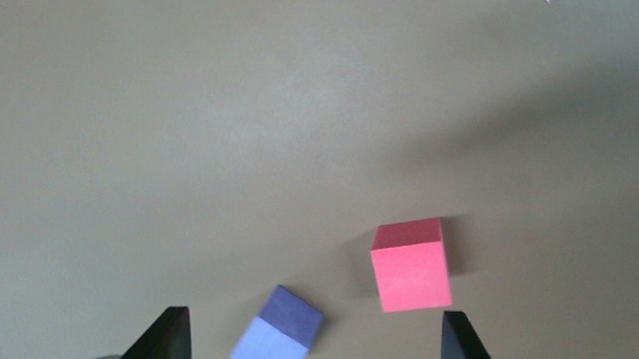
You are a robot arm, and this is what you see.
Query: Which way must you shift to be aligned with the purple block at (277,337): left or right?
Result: left
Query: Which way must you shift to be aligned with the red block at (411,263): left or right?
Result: right
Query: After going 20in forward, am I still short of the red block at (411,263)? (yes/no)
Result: no
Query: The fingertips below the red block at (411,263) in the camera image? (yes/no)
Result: yes
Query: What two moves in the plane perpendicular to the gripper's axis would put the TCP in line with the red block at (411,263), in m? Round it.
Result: 0.07 right, 0.03 down
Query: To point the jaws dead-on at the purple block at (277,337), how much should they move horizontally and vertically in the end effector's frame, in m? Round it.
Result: 0.05 left, 0.12 down
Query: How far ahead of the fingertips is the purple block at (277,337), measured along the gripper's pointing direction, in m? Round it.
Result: 0.23
